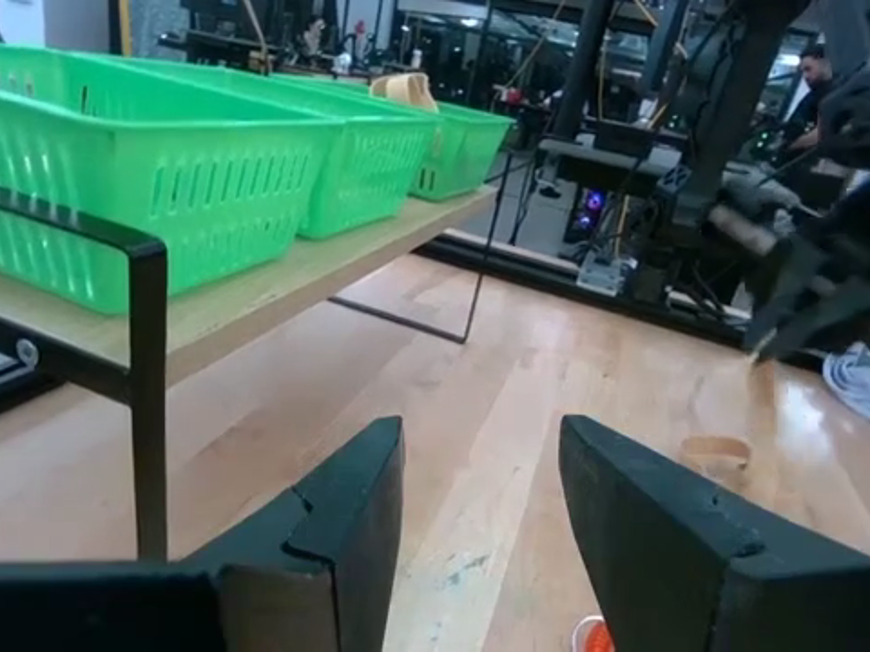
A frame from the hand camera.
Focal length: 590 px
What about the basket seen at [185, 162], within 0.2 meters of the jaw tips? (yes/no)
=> yes
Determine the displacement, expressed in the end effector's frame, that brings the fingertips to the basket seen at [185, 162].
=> left 0.077 meters, then up 0.045 meters, then forward 0.068 meters
